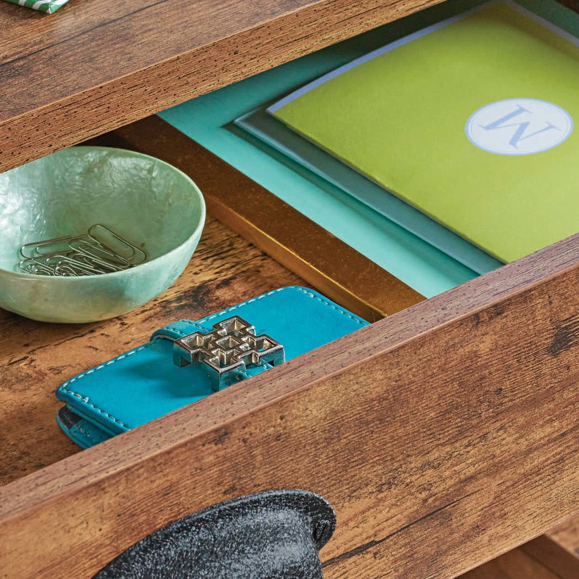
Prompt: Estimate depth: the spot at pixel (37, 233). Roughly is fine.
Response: 0.89 meters

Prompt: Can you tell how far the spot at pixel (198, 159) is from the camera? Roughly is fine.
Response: 0.92 meters

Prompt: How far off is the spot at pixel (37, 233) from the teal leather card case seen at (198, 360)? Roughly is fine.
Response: 0.13 meters

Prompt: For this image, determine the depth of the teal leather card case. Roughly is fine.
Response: 0.79 meters

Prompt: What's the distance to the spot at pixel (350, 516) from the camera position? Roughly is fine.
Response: 0.75 meters

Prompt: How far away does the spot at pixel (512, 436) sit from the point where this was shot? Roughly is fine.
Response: 0.77 meters

